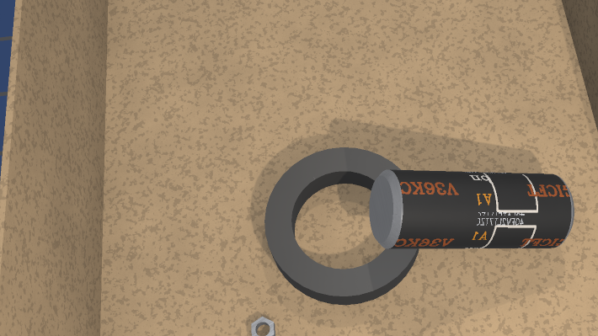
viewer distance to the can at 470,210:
513 mm.
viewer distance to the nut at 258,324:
563 mm.
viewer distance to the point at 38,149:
498 mm.
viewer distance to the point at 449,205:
509 mm.
